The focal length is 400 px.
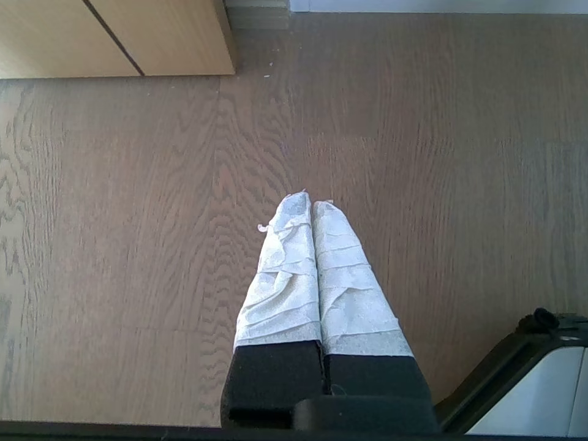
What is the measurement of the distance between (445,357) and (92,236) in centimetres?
59.3

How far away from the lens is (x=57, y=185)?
652 mm

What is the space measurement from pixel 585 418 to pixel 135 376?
568mm

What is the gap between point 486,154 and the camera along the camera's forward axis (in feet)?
2.173

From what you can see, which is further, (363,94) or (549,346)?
(363,94)

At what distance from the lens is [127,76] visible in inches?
26.61

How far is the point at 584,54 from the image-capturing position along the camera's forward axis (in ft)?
2.255

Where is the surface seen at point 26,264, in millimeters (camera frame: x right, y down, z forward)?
(-445, 73, 634)

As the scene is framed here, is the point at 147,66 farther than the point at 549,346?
Yes

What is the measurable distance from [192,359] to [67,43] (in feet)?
1.679

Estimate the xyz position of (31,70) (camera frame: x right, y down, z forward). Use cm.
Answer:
(-43.5, -25.0, 63.6)

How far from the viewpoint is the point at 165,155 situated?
660 mm

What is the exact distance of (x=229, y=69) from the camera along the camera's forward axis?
652 mm

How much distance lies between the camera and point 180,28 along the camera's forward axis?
540 millimetres

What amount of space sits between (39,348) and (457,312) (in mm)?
665

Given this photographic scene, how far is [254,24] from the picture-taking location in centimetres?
68.3

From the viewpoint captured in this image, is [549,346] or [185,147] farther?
[185,147]

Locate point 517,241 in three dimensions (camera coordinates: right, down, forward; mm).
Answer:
(349, 33, 644)

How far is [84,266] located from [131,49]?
1.146ft

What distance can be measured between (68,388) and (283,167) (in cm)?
49.3

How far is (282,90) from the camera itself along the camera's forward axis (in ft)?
2.215
